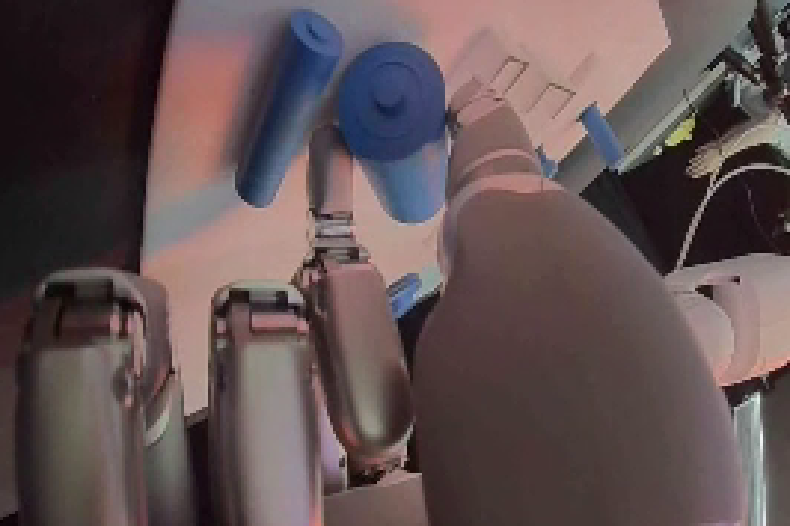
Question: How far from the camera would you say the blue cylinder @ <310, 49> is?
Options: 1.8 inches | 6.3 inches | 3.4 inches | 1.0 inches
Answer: 3.4 inches

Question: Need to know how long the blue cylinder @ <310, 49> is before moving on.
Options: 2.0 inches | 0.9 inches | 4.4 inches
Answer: 2.0 inches

